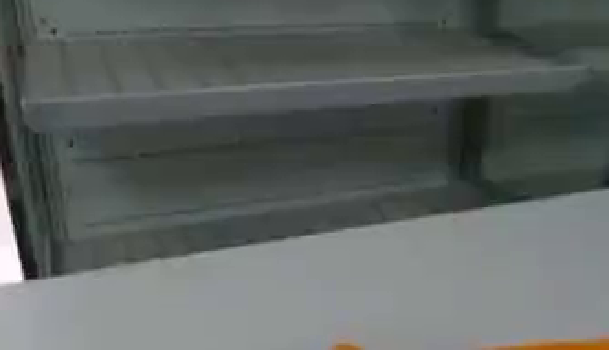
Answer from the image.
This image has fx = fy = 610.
[INFO] nearer to lens (the surface at 465,180 / the surface at 44,96): The surface at 44,96.
[INFO] the surface at 153,138 distance from viewpoint: 117 centimeters.
[INFO] the surface at 448,193 z distance from camera: 141 centimeters.
[INFO] nearer of the surface at 222,180 and the surface at 61,55: The surface at 61,55.
[INFO] point-to-point distance the surface at 61,55–the surface at 222,180: 40 centimeters.
